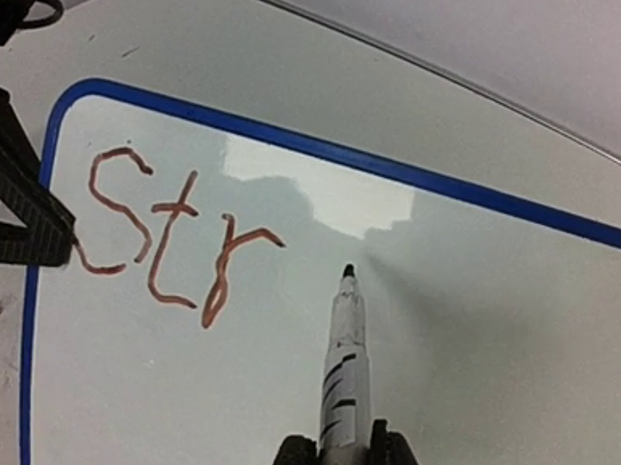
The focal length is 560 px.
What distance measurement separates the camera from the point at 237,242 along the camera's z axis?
16.6cm

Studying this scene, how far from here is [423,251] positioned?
6.10 inches

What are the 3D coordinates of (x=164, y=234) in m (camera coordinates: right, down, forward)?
(-0.046, 0.001, 0.171)

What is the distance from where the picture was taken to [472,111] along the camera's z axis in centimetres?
52.5

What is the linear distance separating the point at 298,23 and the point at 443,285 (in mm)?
535

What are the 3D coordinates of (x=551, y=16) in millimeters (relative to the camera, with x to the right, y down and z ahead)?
(242, -214, 493)

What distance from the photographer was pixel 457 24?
567 mm

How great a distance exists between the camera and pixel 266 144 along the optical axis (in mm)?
157

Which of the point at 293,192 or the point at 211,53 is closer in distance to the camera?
the point at 293,192

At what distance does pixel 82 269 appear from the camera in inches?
7.14

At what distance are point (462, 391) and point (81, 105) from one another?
15.2 centimetres

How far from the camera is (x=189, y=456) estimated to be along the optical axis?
19.3 cm

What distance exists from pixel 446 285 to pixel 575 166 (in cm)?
39.5

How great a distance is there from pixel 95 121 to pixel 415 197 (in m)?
0.103

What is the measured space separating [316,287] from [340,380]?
0.195 feet

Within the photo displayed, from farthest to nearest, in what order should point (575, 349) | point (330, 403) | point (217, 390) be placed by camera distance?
point (217, 390)
point (575, 349)
point (330, 403)

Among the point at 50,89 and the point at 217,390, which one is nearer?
the point at 217,390

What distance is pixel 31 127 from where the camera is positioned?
0.462 meters

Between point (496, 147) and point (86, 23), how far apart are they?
485mm

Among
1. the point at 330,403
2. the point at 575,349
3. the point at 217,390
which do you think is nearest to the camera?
the point at 330,403

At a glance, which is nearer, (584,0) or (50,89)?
(584,0)

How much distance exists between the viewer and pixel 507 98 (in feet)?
1.909

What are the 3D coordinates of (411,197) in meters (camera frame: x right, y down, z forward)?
(0.028, -0.010, 0.152)
